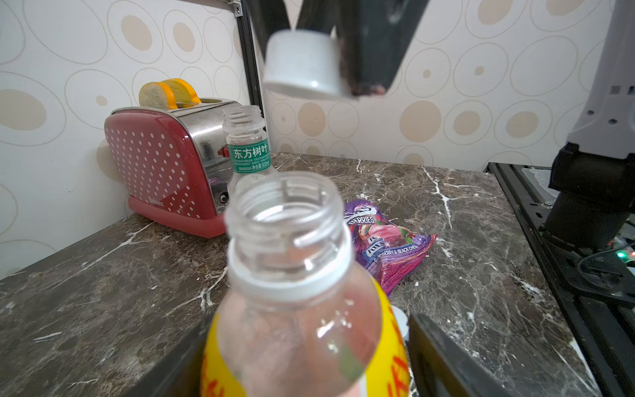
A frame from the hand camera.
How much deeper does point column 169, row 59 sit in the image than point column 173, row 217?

It's 157 millimetres farther away.

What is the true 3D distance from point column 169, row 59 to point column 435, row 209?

Just about 687 millimetres.

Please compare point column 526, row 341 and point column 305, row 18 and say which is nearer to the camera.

Point column 305, row 18 is the nearer one.

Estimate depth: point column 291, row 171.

It's about 626 millimetres away.

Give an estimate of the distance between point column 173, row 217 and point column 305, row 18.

I'd say 402 millimetres.

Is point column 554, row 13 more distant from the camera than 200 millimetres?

yep

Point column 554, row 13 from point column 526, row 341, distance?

About 595 millimetres.

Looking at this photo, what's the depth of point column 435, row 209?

The camera is 421 millimetres from point column 435, row 209.

